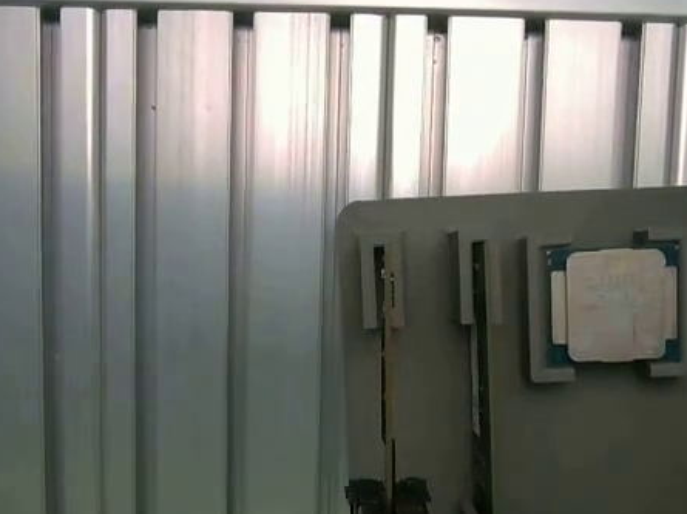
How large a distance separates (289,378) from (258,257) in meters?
0.053

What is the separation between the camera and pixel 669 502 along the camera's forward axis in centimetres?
23.9

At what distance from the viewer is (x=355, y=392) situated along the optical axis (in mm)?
246

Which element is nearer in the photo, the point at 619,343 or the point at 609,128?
the point at 619,343

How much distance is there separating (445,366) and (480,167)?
0.083 metres

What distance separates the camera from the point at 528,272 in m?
0.233

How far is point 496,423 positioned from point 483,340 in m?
0.044

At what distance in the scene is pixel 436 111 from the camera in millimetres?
257

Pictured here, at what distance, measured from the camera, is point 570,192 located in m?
0.245

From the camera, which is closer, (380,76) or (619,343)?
(619,343)

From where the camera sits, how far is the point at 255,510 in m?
0.253

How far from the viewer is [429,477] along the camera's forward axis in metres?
0.242

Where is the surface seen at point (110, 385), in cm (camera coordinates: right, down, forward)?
(-9.9, 5.5, 25.7)

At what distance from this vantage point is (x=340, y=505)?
0.252 metres

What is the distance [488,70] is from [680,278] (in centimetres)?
11.3

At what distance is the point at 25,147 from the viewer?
26.2 centimetres

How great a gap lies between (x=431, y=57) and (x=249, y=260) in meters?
0.113

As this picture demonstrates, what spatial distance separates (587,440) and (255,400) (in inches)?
5.47

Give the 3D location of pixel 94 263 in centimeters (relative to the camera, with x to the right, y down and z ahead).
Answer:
(-10.5, 0.3, 26.0)

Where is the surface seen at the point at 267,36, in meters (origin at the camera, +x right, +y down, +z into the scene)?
(-0.031, -0.090, 0.258)

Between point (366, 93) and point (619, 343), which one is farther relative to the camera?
point (366, 93)
